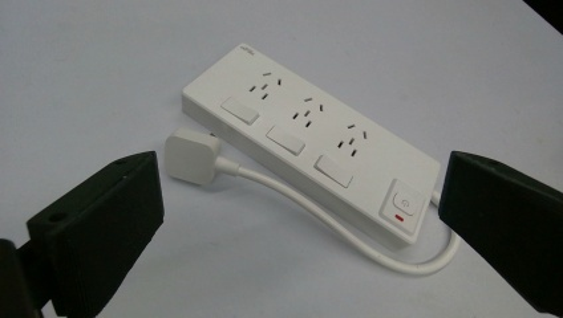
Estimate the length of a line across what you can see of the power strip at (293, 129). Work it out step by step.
Physical size: about 21.3 cm
Endpoints: (204, 74), (426, 212)
Size in the image = sqrt((426 - 204)^2 + (212 - 74)^2) = 261 px
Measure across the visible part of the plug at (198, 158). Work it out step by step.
Physical size: about 5.3 cm
Endpoints: (165, 149), (238, 169)
Size in the image = sqrt((238 - 165)^2 + (169 - 149)^2) = 76 px
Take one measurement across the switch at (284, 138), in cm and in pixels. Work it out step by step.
Physical size: about 2.8 cm
Endpoints: (271, 130), (300, 149)
Size in the image = sqrt((300 - 271)^2 + (149 - 130)^2) = 35 px
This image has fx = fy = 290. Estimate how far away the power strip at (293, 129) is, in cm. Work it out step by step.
Distance = focal length * physical size / size in the image = 290 * 21.3 / 261 = 23.7 cm
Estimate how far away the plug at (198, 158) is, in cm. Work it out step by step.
Distance = focal length * physical size / size in the image = 290 * 5.3 / 76 = 20.2 cm
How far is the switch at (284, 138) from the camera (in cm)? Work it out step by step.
Distance = focal length * physical size / size in the image = 290 * 2.8 / 35 = 23.2 cm
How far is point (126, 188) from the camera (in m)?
0.073
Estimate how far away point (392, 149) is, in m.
0.247
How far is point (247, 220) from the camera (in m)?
0.215
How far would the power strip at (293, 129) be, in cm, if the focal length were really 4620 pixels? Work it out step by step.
Distance = focal length * physical size / size in the image = 4620 * 21.3 / 261 = 377.0 cm
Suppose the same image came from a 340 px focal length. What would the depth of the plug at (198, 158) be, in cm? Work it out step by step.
Distance = focal length * physical size / size in the image = 340 * 5.3 / 76 = 23.7 cm
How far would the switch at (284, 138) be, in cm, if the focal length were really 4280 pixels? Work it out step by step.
Distance = focal length * physical size / size in the image = 4280 * 2.8 / 35 = 342.4 cm
